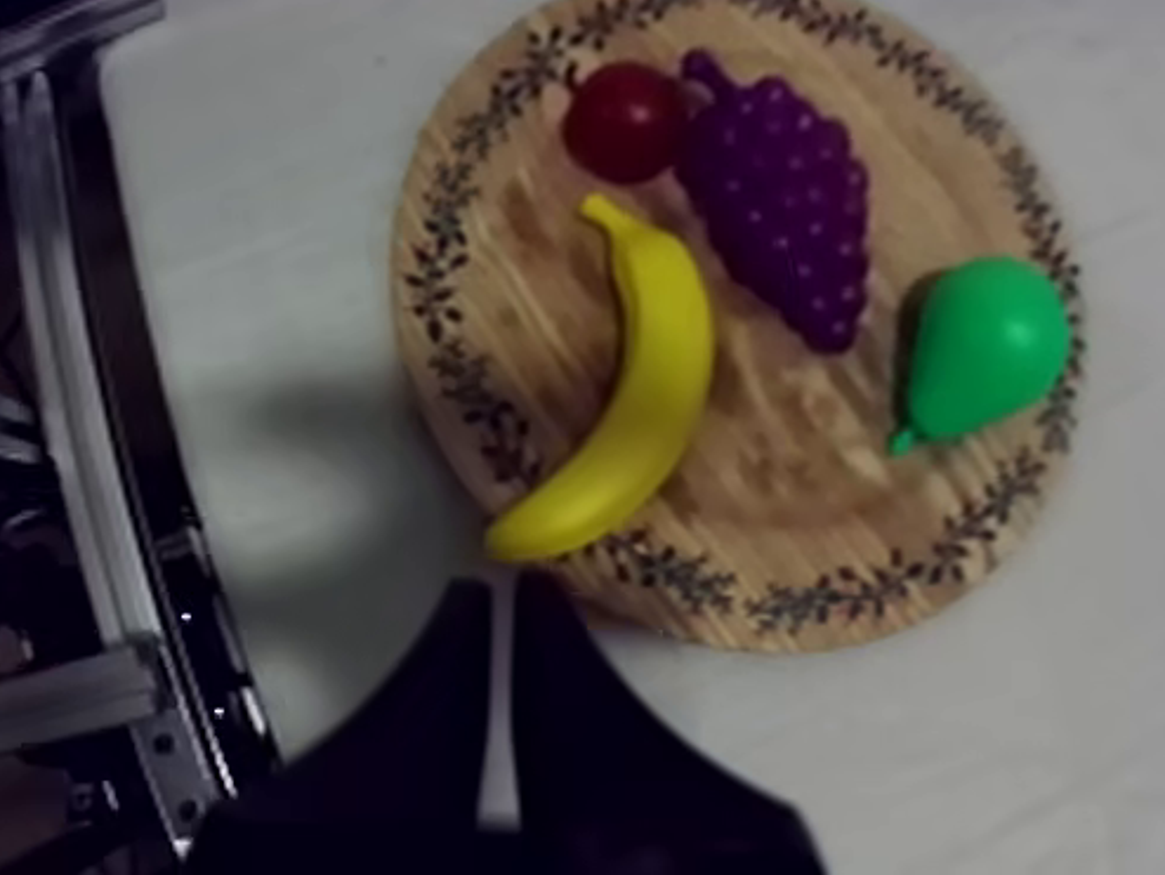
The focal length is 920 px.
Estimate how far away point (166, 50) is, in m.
0.36
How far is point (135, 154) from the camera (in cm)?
35.2
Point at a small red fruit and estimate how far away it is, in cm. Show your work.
Location: (623, 119)
Edges: (570, 107), (681, 139)
Apparent span = √((681 − 570)² + (139 − 107)²) = 116 px
Physical span ≈ 4.5 cm
Distance = focal length × physical span / apparent span = 920 × 4.5 / 116 = 35.7 cm
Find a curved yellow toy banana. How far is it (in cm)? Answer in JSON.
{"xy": [644, 378], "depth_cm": 31.4}
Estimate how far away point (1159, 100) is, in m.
0.40
